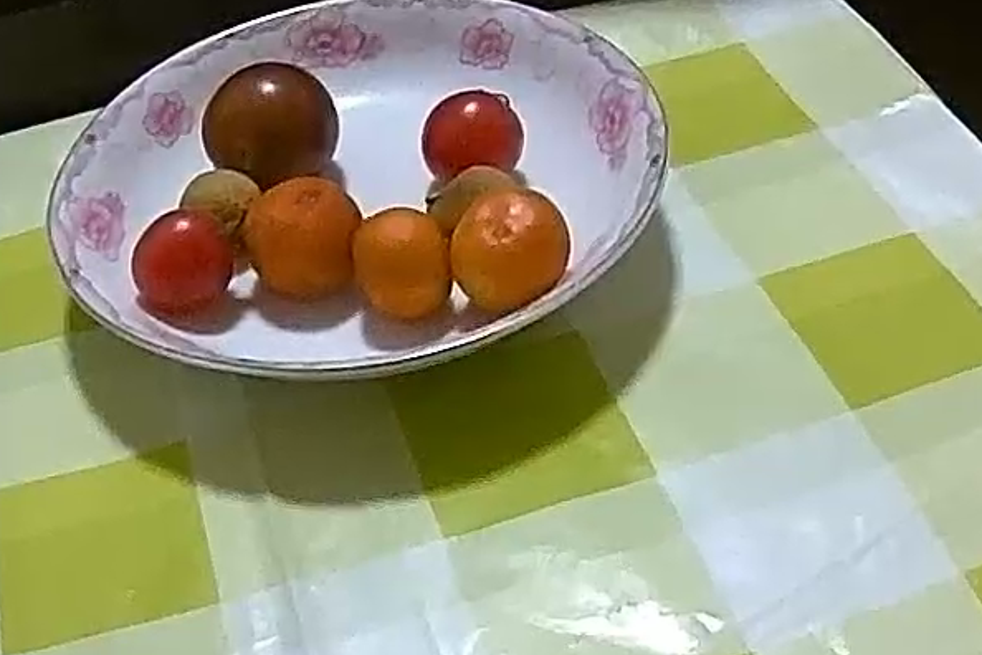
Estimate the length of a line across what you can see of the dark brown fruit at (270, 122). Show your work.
Real span ≈ 4.2 cm
Edges: (202, 140), (334, 107)
Apparent span = √((334 - 202)² + (140 - 107)²) = 136 px
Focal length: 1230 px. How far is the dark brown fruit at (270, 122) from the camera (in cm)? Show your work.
Distance = focal length × real span / apparent span = 1230 × 4.2 / 136 = 38.0 cm
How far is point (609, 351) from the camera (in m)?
0.325
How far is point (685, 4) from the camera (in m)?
0.424
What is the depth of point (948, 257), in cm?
32.4
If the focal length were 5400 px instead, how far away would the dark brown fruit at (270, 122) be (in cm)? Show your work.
Distance = focal length × real span / apparent span = 5400 × 4.2 / 136 = 166.8 cm
